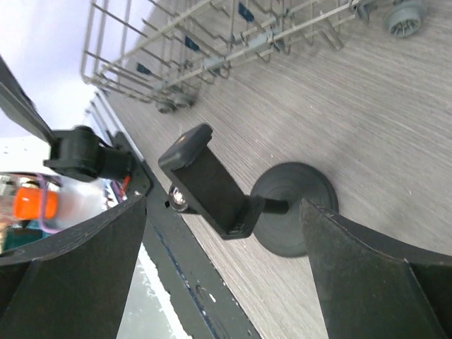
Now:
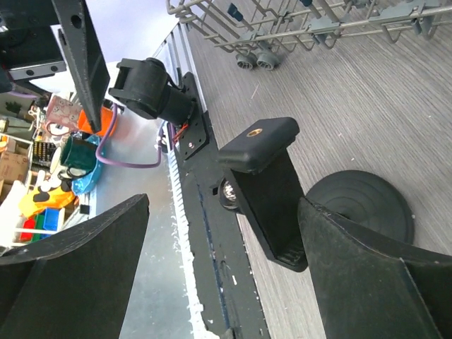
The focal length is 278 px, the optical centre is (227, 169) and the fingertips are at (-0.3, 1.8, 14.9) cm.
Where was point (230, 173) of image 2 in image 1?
[171, 173]
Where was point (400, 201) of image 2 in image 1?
[318, 175]
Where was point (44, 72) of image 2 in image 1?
out of view
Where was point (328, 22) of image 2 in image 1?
[216, 59]
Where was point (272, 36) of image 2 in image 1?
[179, 80]
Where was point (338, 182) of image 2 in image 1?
[269, 178]
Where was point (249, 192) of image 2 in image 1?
[188, 184]
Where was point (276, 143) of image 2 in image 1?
[197, 141]
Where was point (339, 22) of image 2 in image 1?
[223, 57]
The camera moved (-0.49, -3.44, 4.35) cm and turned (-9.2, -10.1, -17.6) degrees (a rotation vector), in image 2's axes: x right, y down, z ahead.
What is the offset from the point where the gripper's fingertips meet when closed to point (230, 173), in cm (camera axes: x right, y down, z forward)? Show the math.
In image 1: (171, 173)
Lens distortion: small
Without the rotation = (171, 173) rotated by (9.2, 10.1, 17.6) degrees = (228, 119)
Shift in y = 119 - 173 = -54 px
Pixels from centre = 119 - 169 = -50 px
Depth = (focal length · move down - pixels from centre · move ahead) / shift = (278 · (-3.44) - (-50) · 4.35) / (-54) = (-956.32 - (-217.5)) / (-54) = -738.82 / (-54) = 13.7 cm
Right of the camera = (x - centre x) · depth / focal length = (230 - 227) · 13.7 / 278 = 0.1 cm
Down from the camera = (y - centre y) · depth / focal length = (173 - 169) · 13.7 / 278 = 0.2 cm
Offset = (right, down, depth) - fingertips = (0.1, 0.2, 13.7) - (-0.3, 1.8, 14.9) = (0.4, -1.6, -1.2) cm
Would the fingertips close on that exact spot? no
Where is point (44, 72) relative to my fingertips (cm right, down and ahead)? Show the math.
In image 1: out of view, so can't triangulate
Estimated depth ≈ 24.9 cm
Right of the camera ≈ -16.6 cm
Down from the camera ≈ -8.8 cm
Offset = (right, down, depth) - fingertips = (-16.6, -8.8, 24.9) - (-0.3, 1.8, 14.9) = (-16.3, -10.6, 10.0) cm
Would the fingertips close on that exact spot? no
